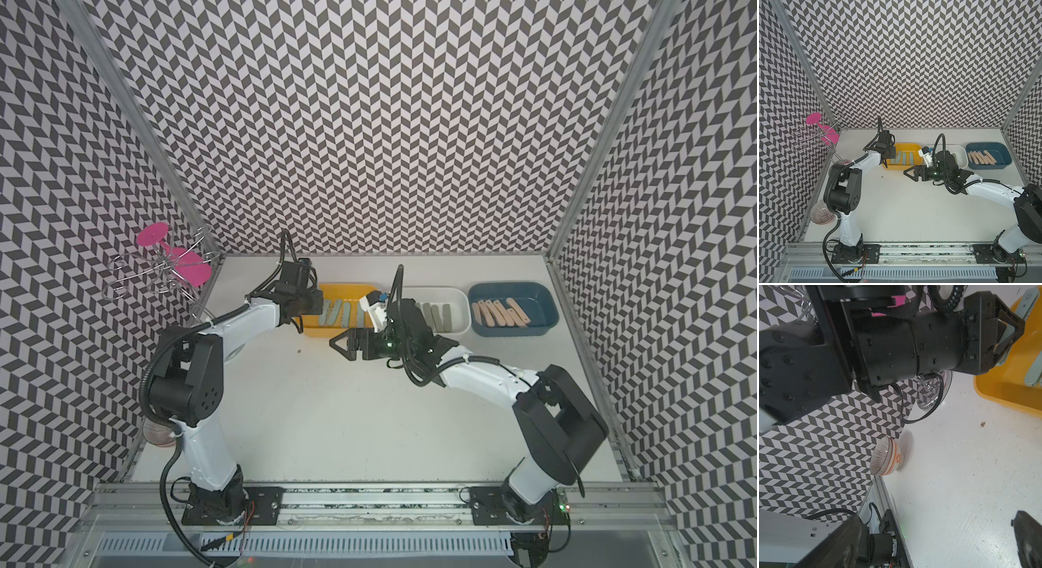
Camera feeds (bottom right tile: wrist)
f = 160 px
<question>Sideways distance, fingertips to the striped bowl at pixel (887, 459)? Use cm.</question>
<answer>left 10.5 centimeters</answer>
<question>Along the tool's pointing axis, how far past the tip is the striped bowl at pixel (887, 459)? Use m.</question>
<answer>0.298 meters</answer>
